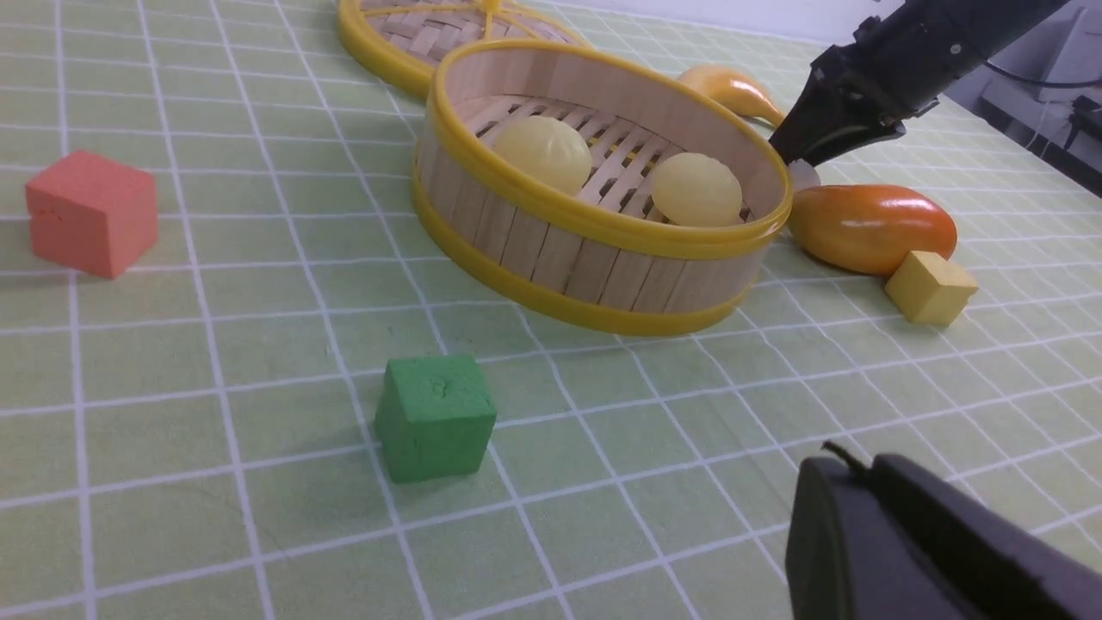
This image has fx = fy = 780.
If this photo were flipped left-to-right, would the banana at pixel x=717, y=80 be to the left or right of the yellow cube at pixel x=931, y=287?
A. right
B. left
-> A
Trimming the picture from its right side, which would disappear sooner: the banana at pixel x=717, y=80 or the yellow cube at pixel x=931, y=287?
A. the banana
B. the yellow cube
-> B
